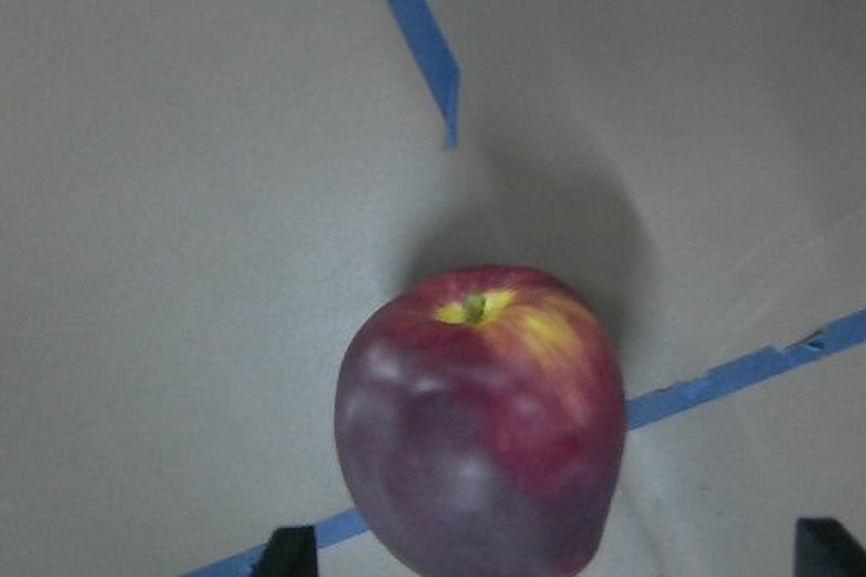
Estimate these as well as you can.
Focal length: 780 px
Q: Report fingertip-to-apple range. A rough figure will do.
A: About 3cm straight-line.
